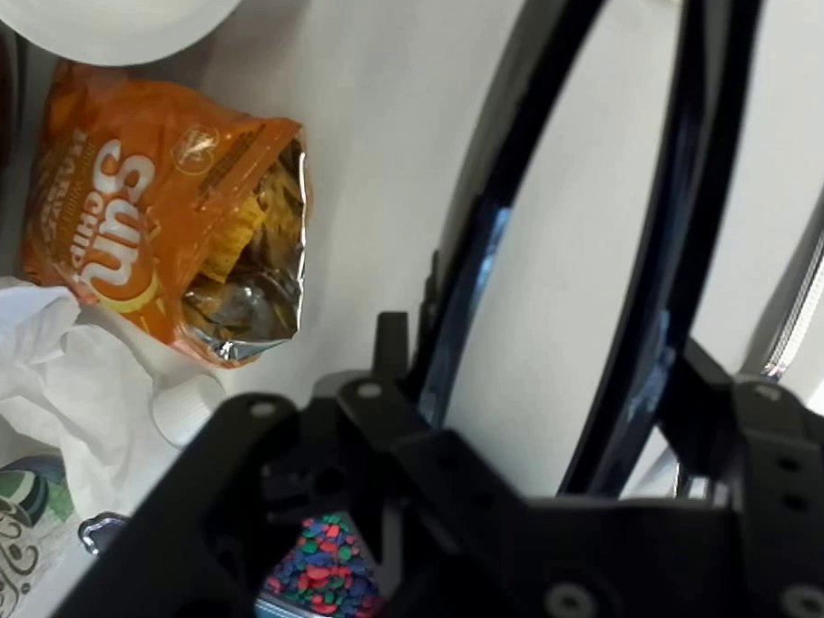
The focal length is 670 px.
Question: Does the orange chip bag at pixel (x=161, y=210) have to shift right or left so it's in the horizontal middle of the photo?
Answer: right

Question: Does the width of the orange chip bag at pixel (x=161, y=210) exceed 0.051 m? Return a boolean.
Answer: true

